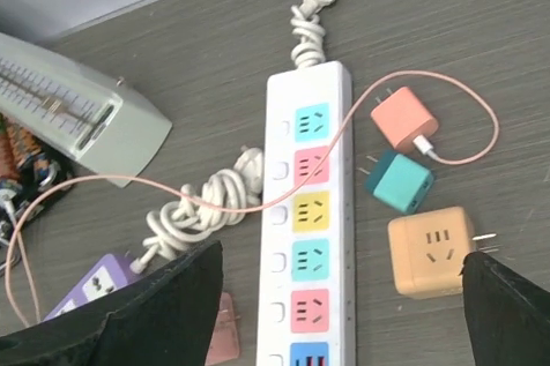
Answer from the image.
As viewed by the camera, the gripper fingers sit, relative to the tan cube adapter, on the left.
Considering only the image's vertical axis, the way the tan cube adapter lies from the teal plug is down.
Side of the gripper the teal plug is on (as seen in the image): right
